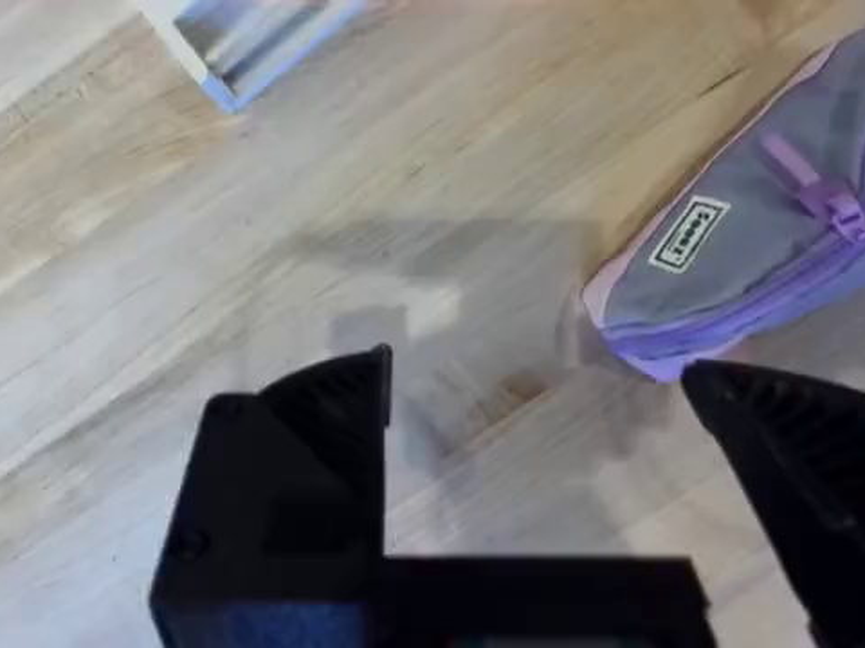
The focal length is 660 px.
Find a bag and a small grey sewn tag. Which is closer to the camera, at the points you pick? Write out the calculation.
Bag: at (831, 197), depth ~ 28.5 cm
Small grey sewn tag: at (674, 254), depth ~ 32.5 cm
Compare the depths: 28.5 < 32.5
Answer: bag
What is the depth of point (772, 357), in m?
0.37
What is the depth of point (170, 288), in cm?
39.2
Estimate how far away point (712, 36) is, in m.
0.37
